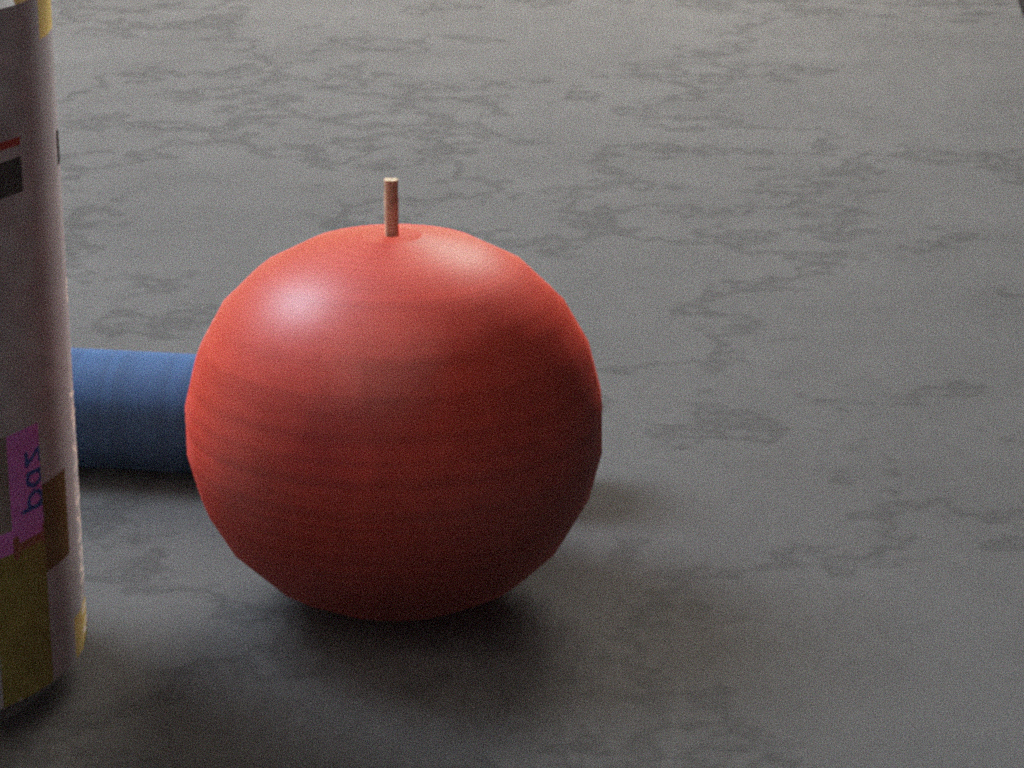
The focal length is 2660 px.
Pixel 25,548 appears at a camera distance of 431 millimeters.
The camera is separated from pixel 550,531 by 465 millimeters.
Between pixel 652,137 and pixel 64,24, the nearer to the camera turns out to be pixel 652,137.
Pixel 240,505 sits 458 millimeters from the camera.
